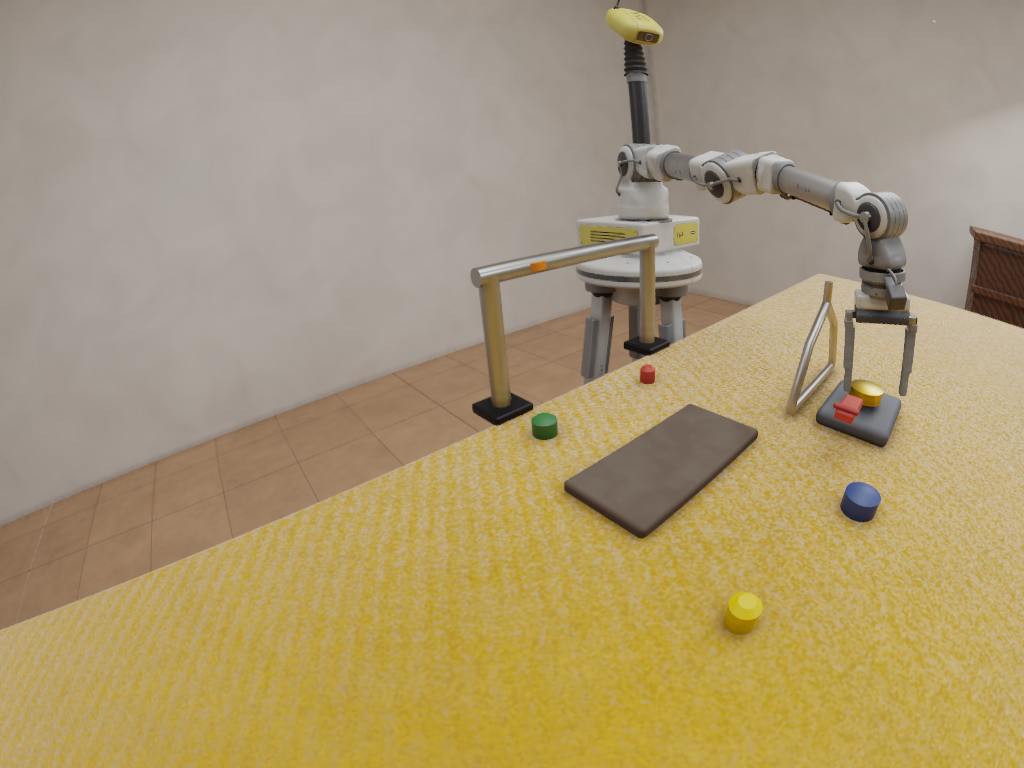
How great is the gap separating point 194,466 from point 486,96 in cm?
288.6

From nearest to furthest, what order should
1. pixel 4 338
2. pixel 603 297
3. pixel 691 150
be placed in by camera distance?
pixel 603 297, pixel 4 338, pixel 691 150

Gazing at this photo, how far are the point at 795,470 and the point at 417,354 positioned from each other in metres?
2.701

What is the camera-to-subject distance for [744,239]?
3.474 m

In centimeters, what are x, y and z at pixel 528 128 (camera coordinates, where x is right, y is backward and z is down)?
(11.8, -296.3, -183.0)

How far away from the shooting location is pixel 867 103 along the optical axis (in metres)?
2.166

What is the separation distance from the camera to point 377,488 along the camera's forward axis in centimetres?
54.9

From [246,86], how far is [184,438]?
1.982m

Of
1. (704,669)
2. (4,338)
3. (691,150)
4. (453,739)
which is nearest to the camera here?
(453,739)

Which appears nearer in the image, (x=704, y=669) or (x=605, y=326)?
(x=704, y=669)

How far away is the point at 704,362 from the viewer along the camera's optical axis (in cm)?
80.4

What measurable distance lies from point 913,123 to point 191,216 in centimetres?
452.1

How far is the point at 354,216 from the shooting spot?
8.055 feet

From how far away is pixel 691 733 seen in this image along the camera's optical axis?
24.1 cm

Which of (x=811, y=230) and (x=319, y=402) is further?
(x=811, y=230)

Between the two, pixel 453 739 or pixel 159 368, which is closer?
pixel 453 739

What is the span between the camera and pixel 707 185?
737 mm

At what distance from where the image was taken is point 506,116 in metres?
2.829

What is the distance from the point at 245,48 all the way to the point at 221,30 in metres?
0.190

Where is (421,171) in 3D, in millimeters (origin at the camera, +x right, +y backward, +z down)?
(-559, -2612, -1313)

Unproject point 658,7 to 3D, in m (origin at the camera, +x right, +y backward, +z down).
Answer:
(1.342, -3.094, -3.449)

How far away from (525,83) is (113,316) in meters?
3.012

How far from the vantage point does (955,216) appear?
6.419 feet
